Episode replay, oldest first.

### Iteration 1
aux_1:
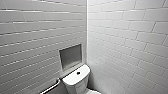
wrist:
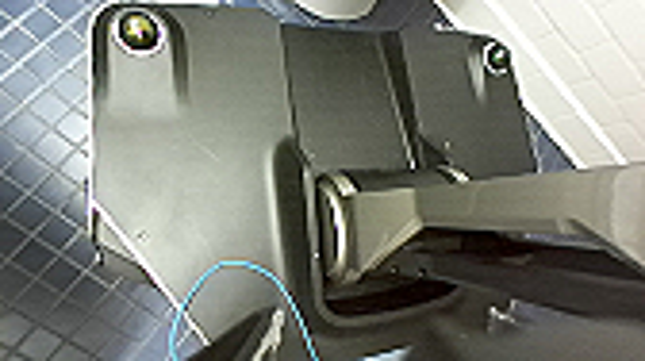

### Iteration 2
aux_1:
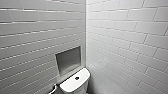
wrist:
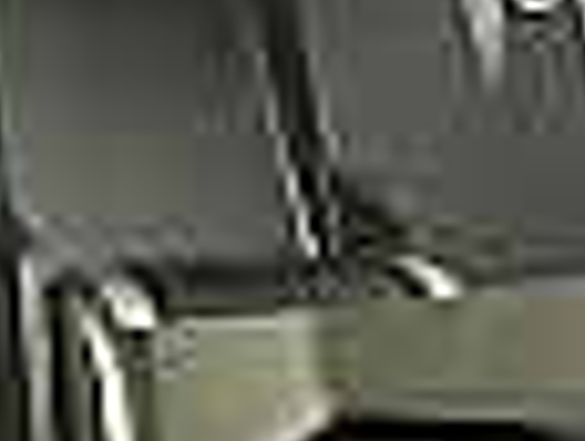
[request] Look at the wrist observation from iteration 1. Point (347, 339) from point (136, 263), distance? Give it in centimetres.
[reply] Roughly 25 cm
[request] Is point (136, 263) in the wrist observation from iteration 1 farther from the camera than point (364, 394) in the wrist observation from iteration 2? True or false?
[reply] True
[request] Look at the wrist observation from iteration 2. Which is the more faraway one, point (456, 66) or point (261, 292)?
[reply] Point (456, 66)
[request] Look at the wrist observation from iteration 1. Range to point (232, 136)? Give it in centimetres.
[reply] Roughly 41 cm
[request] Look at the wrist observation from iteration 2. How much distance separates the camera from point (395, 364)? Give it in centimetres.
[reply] Roughly 25 cm
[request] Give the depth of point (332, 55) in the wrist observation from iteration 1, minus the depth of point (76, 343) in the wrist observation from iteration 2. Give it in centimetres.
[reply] 18 cm
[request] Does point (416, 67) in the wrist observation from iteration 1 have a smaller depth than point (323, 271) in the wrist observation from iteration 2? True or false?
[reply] False
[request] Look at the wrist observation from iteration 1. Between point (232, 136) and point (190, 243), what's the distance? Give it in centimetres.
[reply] Roughly 13 cm
